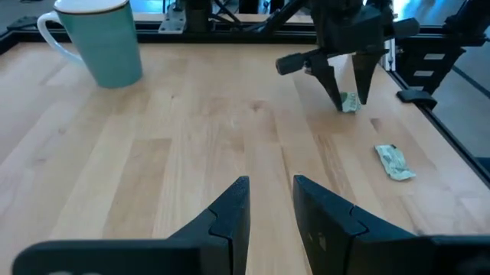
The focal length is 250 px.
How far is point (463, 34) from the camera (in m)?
0.535
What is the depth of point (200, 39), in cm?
51.7
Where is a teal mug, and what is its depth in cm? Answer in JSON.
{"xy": [97, 22], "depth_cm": 32.4}
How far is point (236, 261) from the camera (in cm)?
6.6
